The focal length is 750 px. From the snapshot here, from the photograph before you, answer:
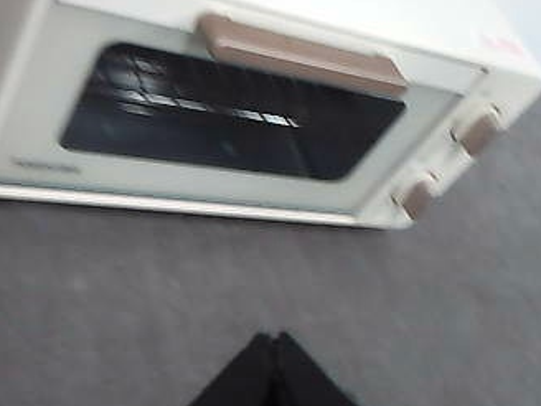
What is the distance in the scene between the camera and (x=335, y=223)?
0.59 metres

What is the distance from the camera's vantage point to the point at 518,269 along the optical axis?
735 mm

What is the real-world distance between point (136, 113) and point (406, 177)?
22.9 centimetres

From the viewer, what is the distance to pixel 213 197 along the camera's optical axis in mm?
526

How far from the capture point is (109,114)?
1.404 feet

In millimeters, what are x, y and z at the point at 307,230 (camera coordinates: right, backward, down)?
(31, -616, 23)

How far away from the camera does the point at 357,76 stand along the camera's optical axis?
0.43m

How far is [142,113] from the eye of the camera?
435 mm

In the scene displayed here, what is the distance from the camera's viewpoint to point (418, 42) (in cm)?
45.7

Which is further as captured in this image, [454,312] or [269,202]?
[454,312]

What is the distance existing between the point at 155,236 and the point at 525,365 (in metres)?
0.34

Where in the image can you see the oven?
[228,76]

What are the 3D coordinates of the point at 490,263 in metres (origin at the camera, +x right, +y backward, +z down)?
(0.211, -0.718, 0.058)

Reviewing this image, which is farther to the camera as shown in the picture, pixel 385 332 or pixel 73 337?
pixel 385 332

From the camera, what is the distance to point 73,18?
14.39 inches

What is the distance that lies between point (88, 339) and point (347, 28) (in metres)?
0.24

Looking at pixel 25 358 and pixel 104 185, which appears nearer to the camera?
pixel 25 358

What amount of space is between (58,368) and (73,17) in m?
0.20
